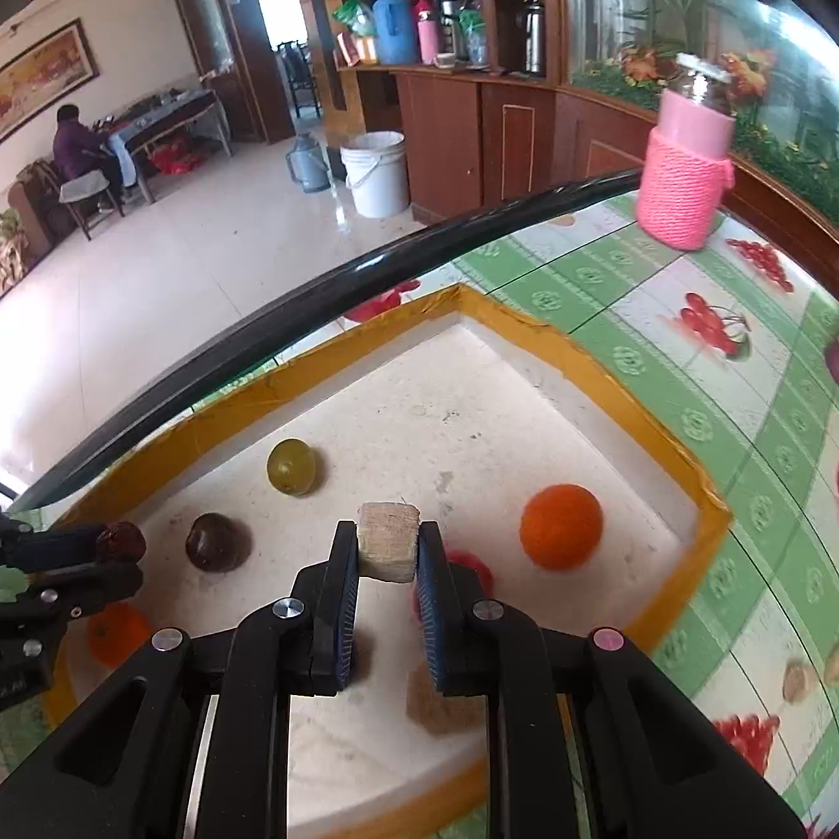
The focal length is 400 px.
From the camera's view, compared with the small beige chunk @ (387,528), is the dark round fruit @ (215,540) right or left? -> left
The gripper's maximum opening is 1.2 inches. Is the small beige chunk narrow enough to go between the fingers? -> Yes
